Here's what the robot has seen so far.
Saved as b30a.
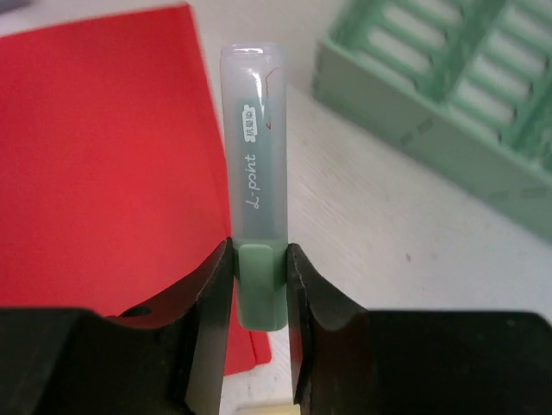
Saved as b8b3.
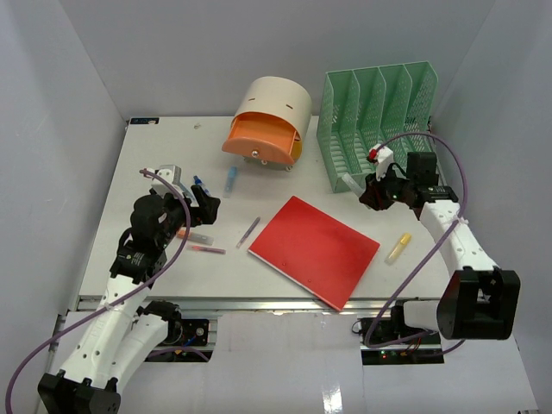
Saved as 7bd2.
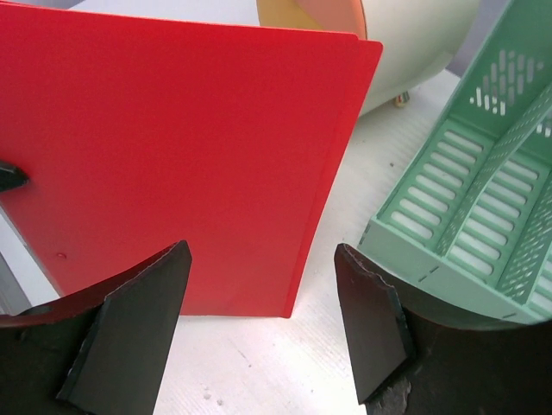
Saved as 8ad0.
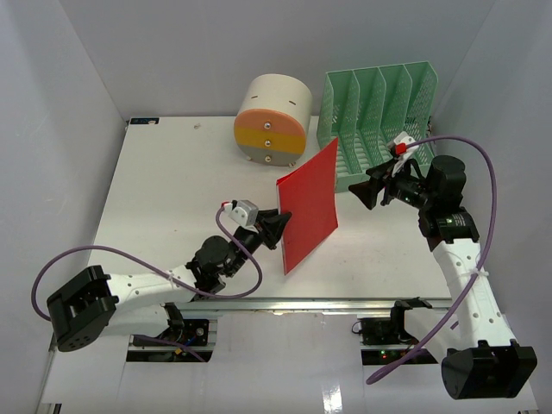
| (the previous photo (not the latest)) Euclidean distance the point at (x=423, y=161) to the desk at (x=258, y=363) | 348 millimeters |
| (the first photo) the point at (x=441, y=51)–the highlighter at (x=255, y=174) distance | 252 millimeters |
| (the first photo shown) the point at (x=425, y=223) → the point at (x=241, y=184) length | 213 millimeters |
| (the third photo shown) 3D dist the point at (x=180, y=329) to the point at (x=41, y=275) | 207 millimeters |
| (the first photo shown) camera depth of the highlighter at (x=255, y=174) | 123 millimeters |
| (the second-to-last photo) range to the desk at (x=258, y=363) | 378 millimeters |
